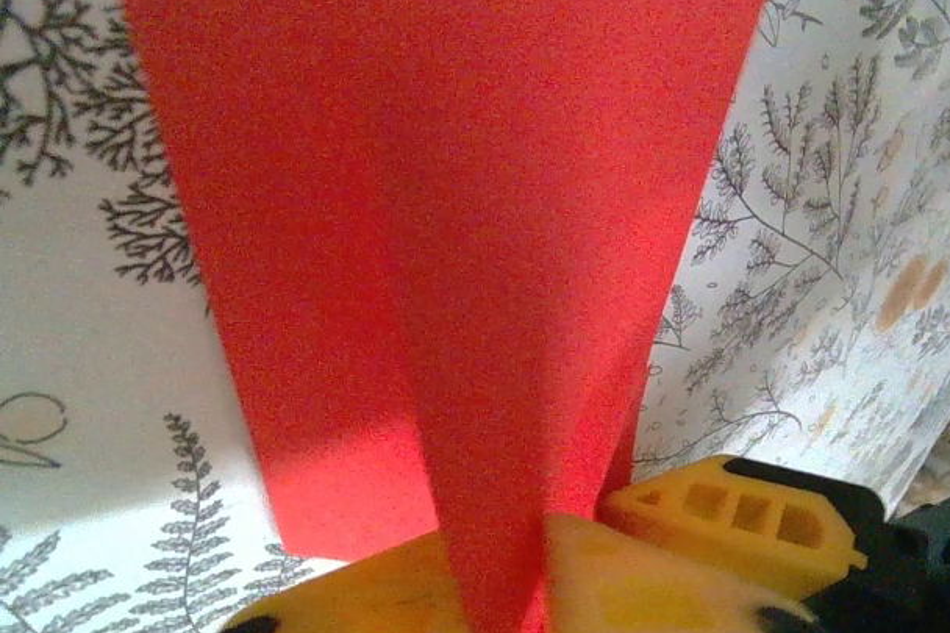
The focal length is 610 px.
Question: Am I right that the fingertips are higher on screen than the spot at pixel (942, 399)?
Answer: No.

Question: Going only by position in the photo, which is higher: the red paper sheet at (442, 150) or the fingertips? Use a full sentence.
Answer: In the photo, the red paper sheet at (442, 150) appears higher than the fingertips.

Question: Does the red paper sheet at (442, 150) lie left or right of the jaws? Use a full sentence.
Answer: In the photo, the red paper sheet at (442, 150) is found to the left of the gripper.

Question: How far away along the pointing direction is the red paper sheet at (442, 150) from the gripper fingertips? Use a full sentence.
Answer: Looking down the gripper's axis, the fingertips are behind the red paper sheet at (442, 150) by 1.7 cm.

